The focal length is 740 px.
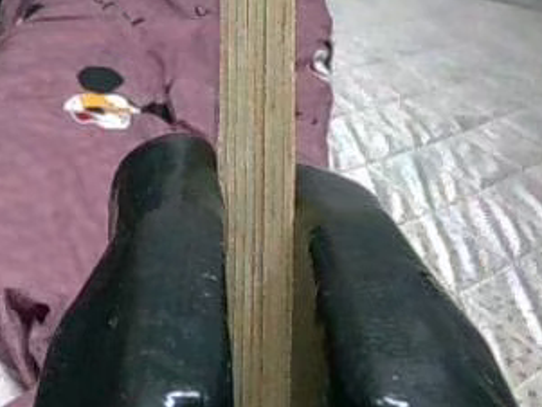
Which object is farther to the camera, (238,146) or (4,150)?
(4,150)

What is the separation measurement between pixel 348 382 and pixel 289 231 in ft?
0.08

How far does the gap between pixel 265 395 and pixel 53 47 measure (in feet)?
2.90

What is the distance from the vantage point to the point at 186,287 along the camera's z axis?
6.6cm

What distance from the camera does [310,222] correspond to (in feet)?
0.27

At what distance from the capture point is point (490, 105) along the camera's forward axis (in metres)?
1.09

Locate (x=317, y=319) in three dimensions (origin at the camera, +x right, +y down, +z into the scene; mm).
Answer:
(4, 11, 71)

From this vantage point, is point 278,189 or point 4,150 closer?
point 278,189

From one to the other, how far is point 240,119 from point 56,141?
2.282 ft

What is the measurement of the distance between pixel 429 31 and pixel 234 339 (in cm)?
128.3

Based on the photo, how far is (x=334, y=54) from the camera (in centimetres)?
111.0

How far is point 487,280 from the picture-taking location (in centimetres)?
75.7

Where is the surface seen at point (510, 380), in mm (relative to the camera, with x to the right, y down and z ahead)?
(198, 147, 653)

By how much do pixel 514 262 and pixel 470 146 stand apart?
0.738 feet

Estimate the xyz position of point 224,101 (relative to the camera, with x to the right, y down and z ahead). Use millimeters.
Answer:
(-6, -12, 87)

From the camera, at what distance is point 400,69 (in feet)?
3.71

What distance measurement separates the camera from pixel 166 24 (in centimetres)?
99.3

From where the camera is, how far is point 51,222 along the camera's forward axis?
64.2 cm

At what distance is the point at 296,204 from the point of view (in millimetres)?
87

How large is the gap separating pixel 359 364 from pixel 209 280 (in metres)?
0.01
